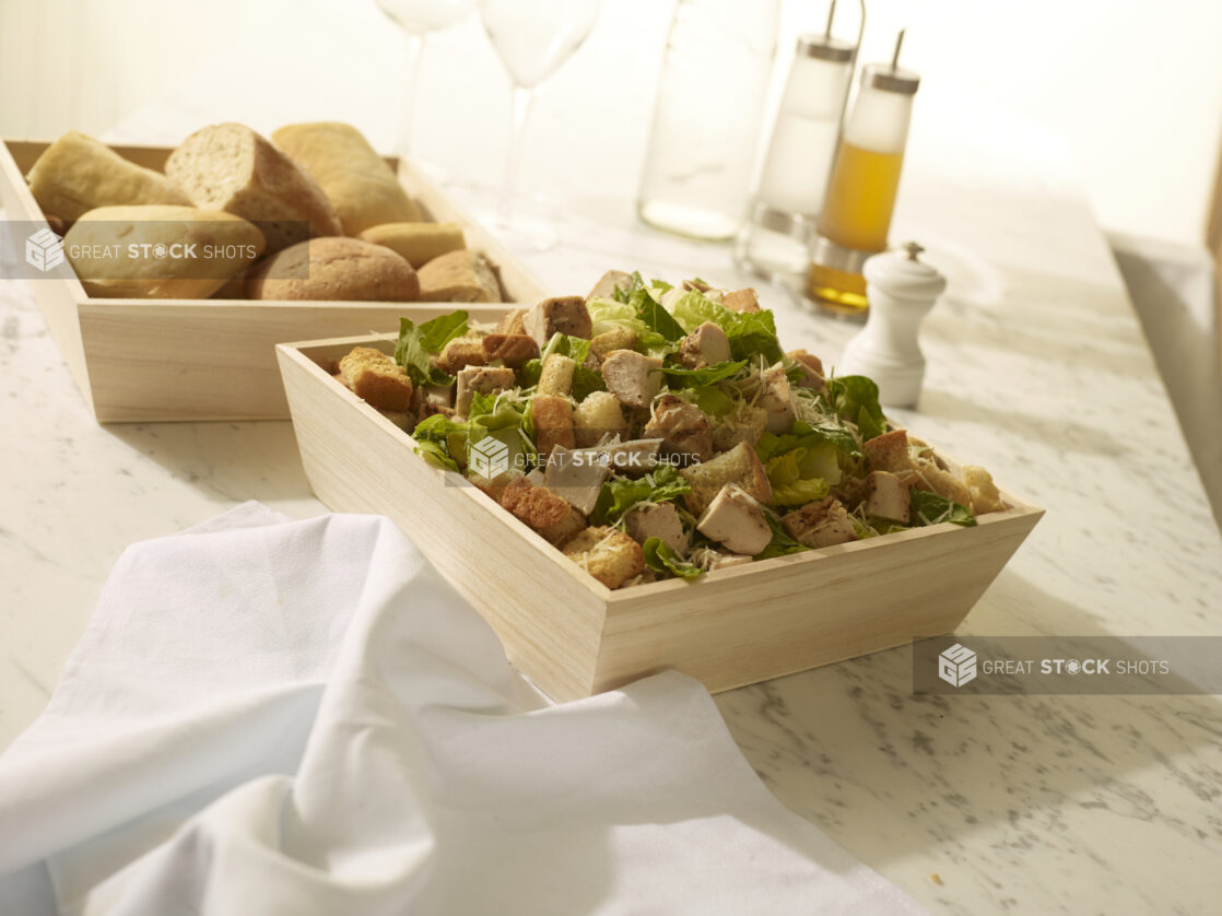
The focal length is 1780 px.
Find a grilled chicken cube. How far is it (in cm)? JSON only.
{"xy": [725, 474], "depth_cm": 75.9}
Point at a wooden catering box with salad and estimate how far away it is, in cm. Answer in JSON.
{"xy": [650, 485], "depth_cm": 75.2}
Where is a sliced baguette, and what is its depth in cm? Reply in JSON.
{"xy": [251, 185], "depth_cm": 94.4}
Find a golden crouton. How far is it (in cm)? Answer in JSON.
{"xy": [607, 554], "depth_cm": 71.1}
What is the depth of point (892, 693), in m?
0.797
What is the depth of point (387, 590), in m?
0.699
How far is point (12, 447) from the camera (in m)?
0.860
